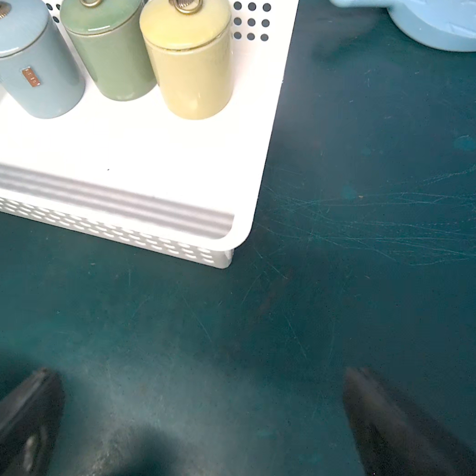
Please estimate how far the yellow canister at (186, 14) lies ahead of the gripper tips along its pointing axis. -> 24.1 centimeters.
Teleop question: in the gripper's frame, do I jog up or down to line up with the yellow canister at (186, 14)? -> Go up.
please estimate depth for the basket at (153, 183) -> It's about 30.8 centimeters away.
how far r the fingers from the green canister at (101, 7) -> The gap is 30.9 centimeters.
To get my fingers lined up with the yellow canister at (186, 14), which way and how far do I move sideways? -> About 1.1 centimeters to the left.
